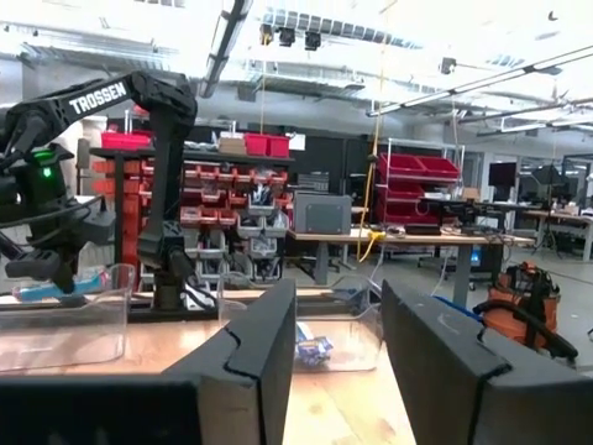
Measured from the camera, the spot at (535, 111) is 5.4 metres away.
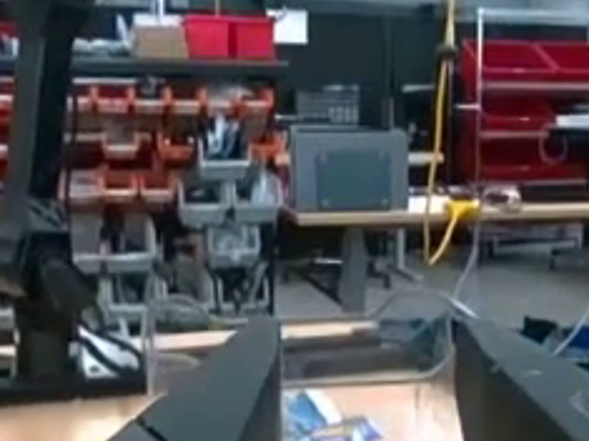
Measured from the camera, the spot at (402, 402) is 0.6 metres away.
